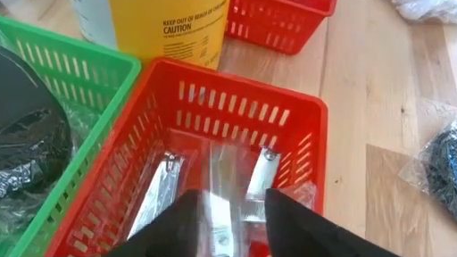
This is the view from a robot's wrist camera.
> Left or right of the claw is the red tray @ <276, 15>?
right
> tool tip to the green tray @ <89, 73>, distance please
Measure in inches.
5.9 inches
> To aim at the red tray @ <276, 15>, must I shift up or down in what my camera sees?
up
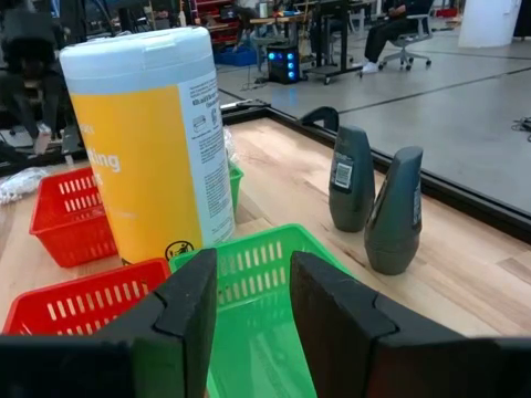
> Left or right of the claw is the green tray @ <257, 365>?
right
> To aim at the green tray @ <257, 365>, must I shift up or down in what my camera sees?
down
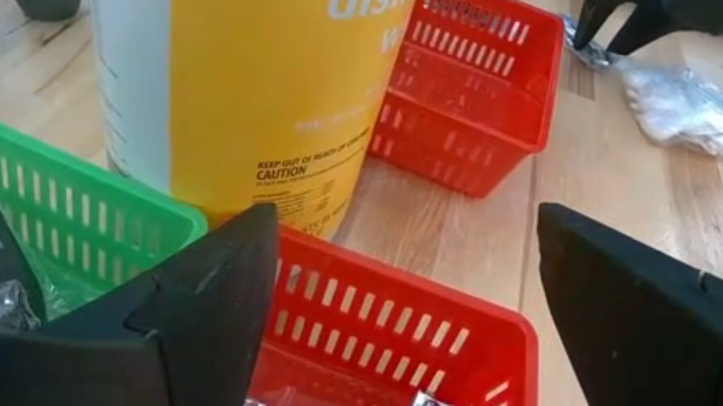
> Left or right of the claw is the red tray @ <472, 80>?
right
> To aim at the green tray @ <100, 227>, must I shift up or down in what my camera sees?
down
